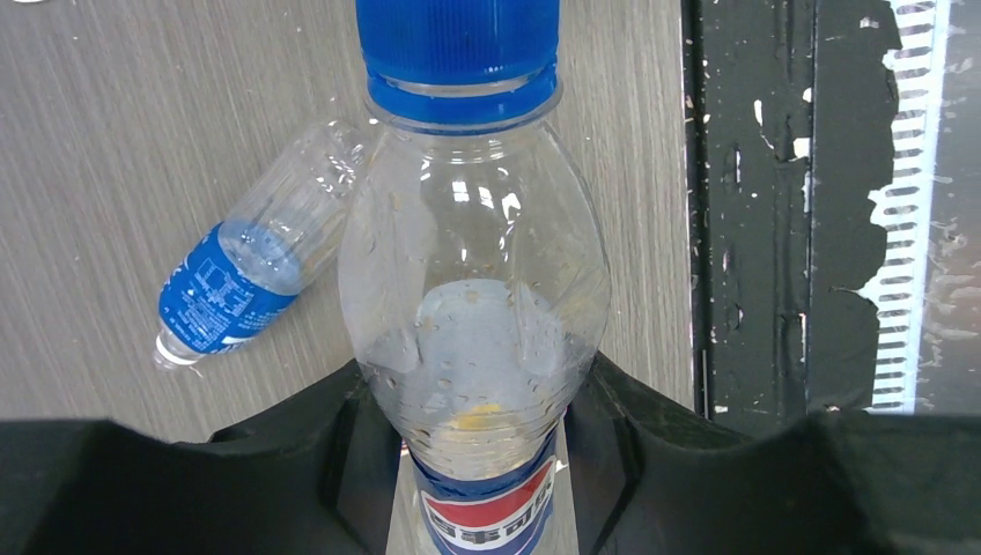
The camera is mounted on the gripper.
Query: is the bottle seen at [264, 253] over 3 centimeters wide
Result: Yes.
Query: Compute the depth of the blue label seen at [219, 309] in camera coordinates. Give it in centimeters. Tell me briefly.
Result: Roughly 30.1 centimeters from the viewpoint.
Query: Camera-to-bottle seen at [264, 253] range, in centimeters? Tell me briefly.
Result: 29.3 centimeters.
